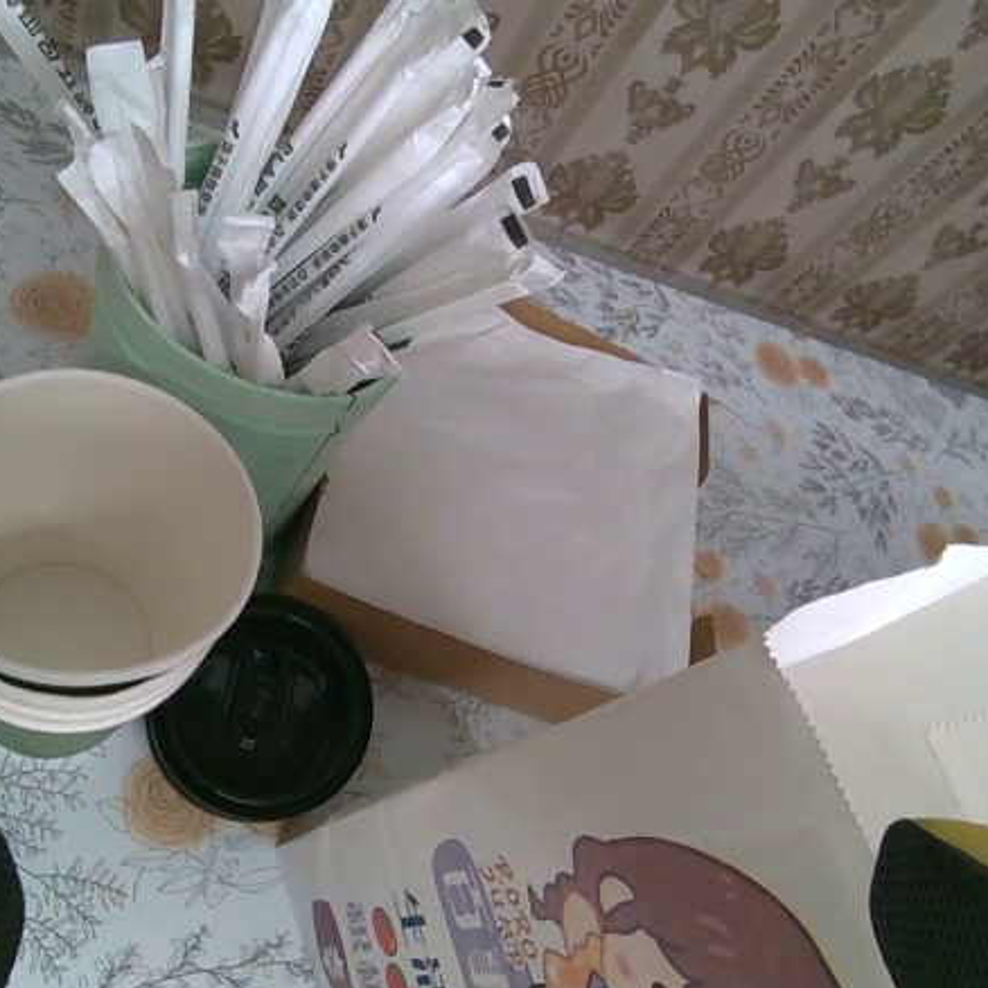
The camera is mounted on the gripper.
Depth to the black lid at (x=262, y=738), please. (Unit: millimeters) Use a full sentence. The range from the camera to the black lid at (x=262, y=738) is 361 mm.
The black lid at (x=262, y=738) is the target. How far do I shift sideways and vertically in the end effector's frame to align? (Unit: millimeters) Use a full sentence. Aligning the claw with the black lid at (x=262, y=738) in the gripper's own frame takes 70 mm to the left and 158 mm down.
